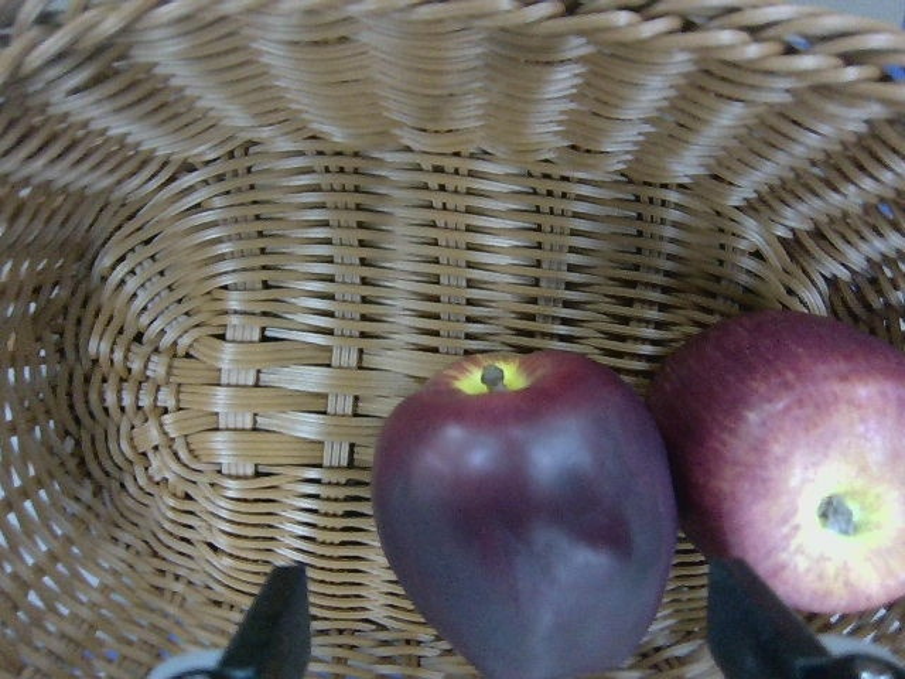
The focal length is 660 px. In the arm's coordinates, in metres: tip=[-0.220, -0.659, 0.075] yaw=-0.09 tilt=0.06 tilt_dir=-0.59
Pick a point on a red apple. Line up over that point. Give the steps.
Red apple: at (526, 505)
Where the gripper would land: (503, 576)
Error right in the picture ≈ 0.005 m
Error up in the picture ≈ 0.020 m
Picture right, in the arm's axes = (cos(yaw), sin(yaw)) = (cos(-0.09), sin(-0.09)) = (0.996, -0.090)
Picture up, in the arm's axes = (-sin(yaw), cos(yaw)) = (0.090, 0.996)
Move = error right × picture right + error up × picture up = 0.005 × (0.996, -0.090) + 0.020 × (0.090, 0.996) = (0.007, 0.019) m
Target = tip + move = (-0.220, -0.659) + (0.007, 0.019) = (-0.213, -0.640) m
Distance to move = √(0.007² + 0.019²) = 0.02025 m
Already lined up (within 0.02 m)? 0.02025 ≥ 0.02, so no
